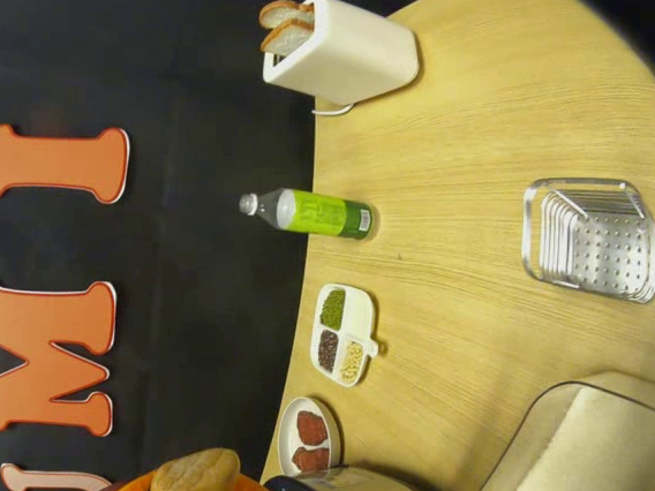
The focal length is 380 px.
Depth estimate for the wooden spoon near (193,485), please. -> The distance between the camera and the wooden spoon near (193,485) comes out to 3.2 inches.
From this vantage point, how far off is the spot at pixel (345,405)? -> The spot at pixel (345,405) appears at a camera distance of 24.1 inches.
Check the photo: how much farther is the spot at pixel (260,307) than the spot at pixel (375,409)? -> The depth gap between the spot at pixel (375,409) and the farther spot at pixel (260,307) is 9.0 inches.
Let me check the distance from the wooden spoon near (193,485) to the spot at pixel (345,405). -> The segment joining the wooden spoon near (193,485) and the spot at pixel (345,405) has a length of 23.1 inches.
